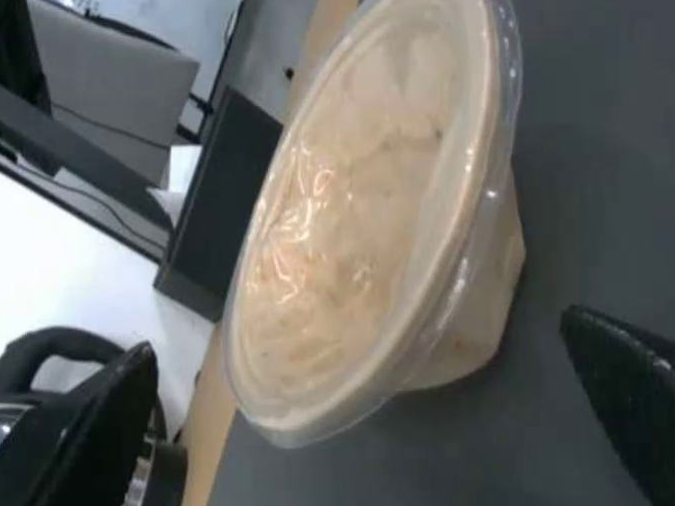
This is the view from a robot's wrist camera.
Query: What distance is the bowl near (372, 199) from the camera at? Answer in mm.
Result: 228 mm from the camera.
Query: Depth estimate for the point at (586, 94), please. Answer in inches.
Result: Close to 7.5 in.
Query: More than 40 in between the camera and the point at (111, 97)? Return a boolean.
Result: true
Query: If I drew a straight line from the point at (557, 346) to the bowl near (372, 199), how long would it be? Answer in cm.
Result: Roughly 9.6 cm.
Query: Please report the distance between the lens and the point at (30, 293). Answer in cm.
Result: Depth: 57.0 cm.
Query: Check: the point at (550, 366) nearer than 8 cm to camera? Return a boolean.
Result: false
